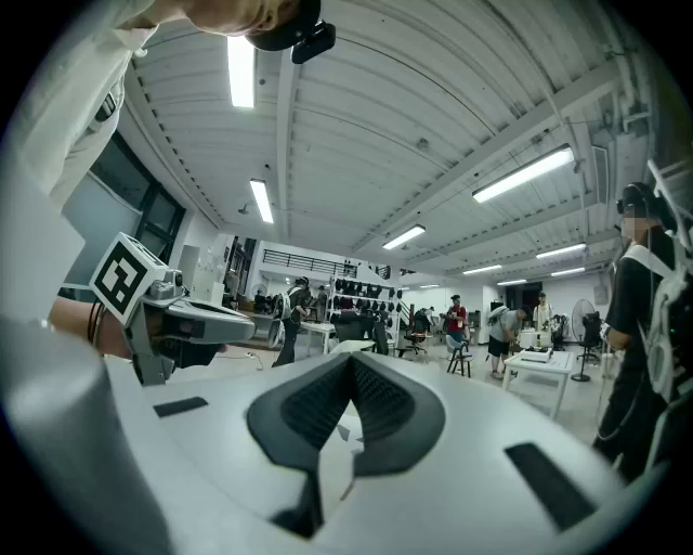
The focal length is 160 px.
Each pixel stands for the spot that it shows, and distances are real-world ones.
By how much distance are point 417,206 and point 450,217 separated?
3.011 feet

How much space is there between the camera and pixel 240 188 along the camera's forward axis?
2.319 meters

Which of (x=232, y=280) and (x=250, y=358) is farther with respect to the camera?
(x=232, y=280)

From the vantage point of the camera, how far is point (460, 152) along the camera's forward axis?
135.8cm

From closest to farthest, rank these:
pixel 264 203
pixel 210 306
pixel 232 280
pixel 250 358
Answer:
pixel 210 306 < pixel 264 203 < pixel 250 358 < pixel 232 280

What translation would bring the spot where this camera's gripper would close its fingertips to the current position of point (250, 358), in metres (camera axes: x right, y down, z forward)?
(-1.852, 1.516, 2.415)

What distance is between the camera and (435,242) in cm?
374.7

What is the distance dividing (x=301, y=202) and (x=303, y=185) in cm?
46.8

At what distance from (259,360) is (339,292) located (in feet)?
7.507

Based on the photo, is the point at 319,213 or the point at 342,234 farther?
the point at 342,234

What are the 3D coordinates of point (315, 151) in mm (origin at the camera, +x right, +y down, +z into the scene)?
(-428, -1439, 1647)

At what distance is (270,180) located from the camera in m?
2.162

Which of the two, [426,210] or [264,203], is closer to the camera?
[264,203]

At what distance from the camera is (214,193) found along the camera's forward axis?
2413 millimetres

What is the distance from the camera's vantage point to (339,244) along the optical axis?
4.700m

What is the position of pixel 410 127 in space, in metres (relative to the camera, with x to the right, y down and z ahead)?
(0.576, -1.421, 1.227)

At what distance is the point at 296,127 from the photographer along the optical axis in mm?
1319

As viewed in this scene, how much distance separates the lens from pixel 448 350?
2.455m

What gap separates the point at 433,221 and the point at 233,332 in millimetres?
3383

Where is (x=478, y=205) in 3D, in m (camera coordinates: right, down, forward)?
(2.027, -1.085, 2.129)

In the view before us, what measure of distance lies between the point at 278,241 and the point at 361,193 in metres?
2.932

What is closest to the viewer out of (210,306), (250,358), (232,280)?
(210,306)

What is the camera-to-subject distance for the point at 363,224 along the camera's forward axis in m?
3.404

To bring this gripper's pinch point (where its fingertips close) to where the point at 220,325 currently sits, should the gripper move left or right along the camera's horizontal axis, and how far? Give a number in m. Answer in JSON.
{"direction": "left", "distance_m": 0.128}

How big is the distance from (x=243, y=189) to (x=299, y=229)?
170.4 cm

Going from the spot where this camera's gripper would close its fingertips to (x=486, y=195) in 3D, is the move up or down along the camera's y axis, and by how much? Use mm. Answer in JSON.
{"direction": "up", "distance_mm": 935}

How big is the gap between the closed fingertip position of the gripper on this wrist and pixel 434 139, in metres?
2.058
